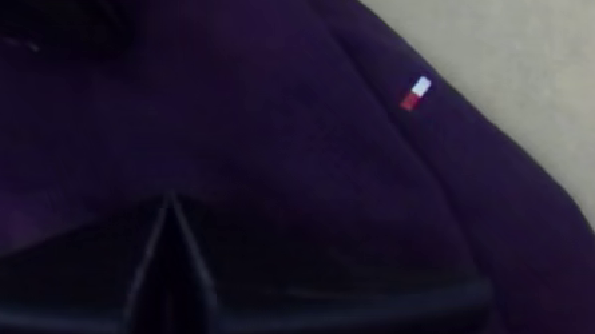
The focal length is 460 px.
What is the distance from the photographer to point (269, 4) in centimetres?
12.7

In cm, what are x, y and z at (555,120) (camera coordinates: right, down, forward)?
(9.9, -1.2, 15.4)

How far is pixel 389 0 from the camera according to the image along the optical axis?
15.9 centimetres

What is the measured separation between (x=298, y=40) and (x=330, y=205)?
4.5cm

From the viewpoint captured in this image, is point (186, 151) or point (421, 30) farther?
point (421, 30)

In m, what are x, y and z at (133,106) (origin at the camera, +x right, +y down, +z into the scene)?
(-0.051, -0.018, 0.134)

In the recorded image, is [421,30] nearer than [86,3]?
No

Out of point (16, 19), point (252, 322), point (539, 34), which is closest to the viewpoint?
point (252, 322)

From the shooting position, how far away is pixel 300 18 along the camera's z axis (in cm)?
12.3

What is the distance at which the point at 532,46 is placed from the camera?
156mm

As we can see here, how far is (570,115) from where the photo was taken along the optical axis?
154 millimetres

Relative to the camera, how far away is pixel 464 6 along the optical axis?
15.8cm

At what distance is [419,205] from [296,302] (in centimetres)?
7.4

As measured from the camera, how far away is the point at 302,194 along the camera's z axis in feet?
0.384

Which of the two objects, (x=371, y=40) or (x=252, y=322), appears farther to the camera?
(x=371, y=40)

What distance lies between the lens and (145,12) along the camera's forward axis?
139mm

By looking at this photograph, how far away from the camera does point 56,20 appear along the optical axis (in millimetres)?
122

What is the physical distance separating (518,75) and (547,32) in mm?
23

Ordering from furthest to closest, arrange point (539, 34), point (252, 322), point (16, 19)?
1. point (539, 34)
2. point (16, 19)
3. point (252, 322)

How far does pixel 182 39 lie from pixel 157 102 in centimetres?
2.1

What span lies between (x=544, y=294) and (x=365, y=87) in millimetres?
80

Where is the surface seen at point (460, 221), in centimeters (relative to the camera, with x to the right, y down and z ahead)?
(4.4, 1.5, 11.6)

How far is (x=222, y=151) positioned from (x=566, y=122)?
12.8 cm
